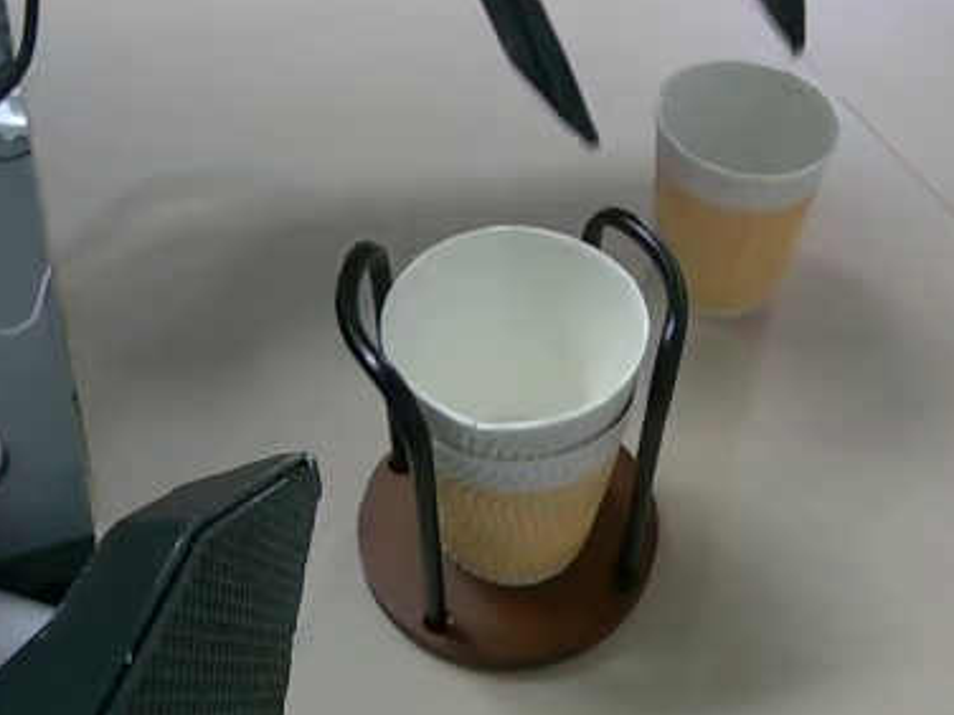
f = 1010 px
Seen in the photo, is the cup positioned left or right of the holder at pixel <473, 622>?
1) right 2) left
1
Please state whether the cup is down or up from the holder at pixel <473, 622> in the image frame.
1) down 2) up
2
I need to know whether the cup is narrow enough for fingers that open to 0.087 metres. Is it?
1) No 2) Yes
2
